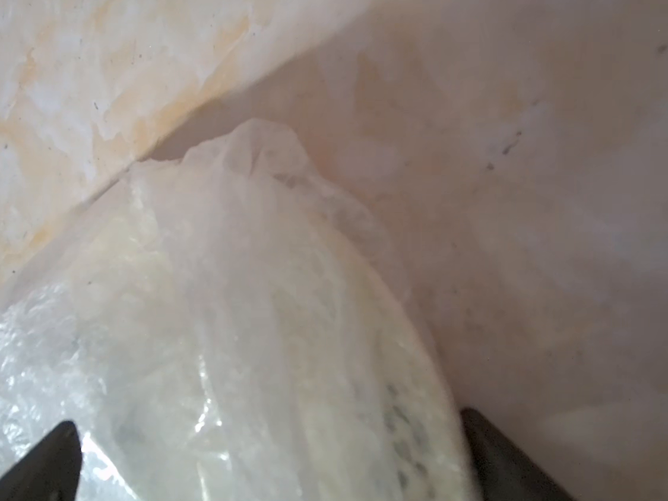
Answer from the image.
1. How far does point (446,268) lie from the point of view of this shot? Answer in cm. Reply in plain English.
The z-distance from the camera to point (446,268) is 11 centimetres.
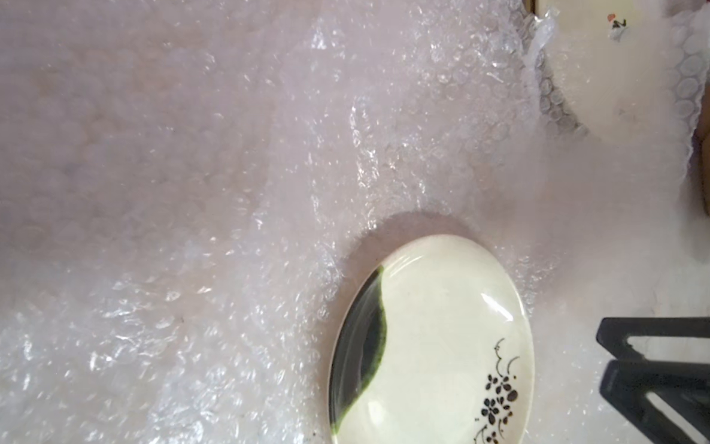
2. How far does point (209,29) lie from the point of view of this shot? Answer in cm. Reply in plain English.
The z-distance from the camera to point (209,29) is 19 centimetres.
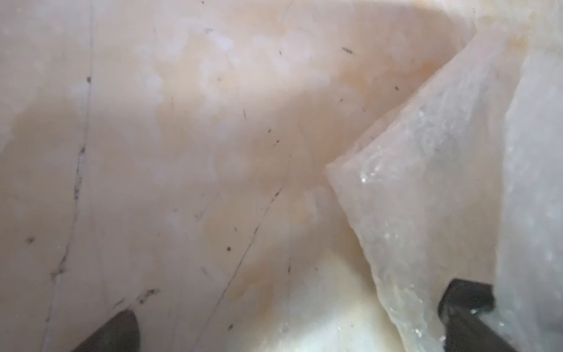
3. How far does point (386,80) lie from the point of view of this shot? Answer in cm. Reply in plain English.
The z-distance from the camera to point (386,80) is 16 centimetres.
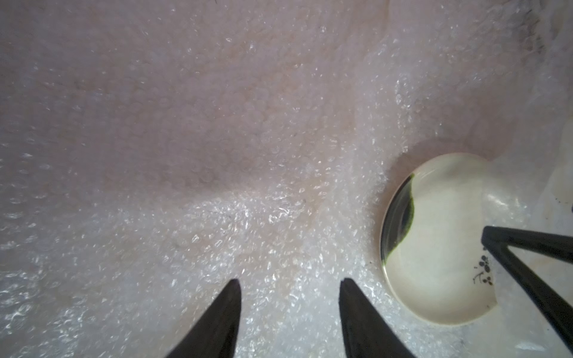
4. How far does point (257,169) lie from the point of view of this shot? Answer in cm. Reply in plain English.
The z-distance from the camera to point (257,169) is 17 centimetres.
